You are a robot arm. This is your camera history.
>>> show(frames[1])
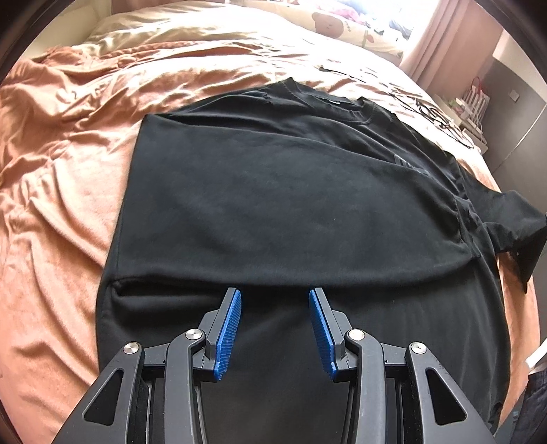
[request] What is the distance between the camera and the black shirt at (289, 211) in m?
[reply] about 0.203m
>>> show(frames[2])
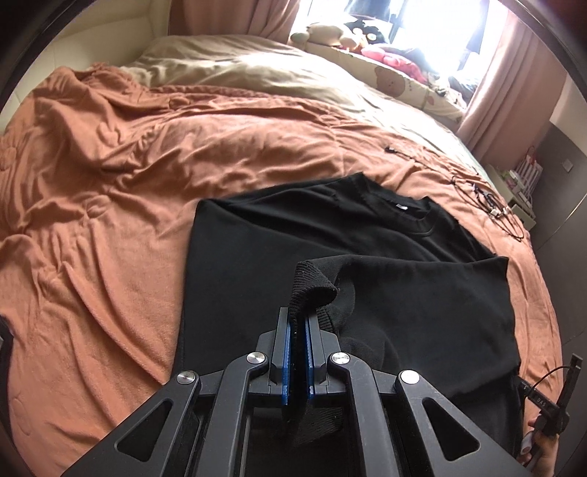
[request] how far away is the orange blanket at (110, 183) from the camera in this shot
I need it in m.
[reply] about 0.266m
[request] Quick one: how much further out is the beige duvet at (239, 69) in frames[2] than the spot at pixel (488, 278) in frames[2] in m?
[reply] about 0.160m
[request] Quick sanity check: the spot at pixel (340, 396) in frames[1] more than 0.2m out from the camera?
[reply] no
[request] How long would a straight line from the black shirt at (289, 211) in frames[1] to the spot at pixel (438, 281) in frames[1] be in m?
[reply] about 0.193m
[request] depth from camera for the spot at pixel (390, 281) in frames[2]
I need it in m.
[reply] about 0.264m
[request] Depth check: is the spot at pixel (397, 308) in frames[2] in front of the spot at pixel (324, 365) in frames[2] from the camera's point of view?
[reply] no
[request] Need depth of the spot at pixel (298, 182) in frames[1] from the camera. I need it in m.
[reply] about 0.225m
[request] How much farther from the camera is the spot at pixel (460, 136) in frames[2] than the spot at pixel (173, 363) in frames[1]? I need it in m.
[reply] 0.918m
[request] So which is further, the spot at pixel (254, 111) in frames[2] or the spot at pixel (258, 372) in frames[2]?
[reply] the spot at pixel (254, 111) in frames[2]
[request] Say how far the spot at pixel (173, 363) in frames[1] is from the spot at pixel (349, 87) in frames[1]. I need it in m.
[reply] about 0.514m
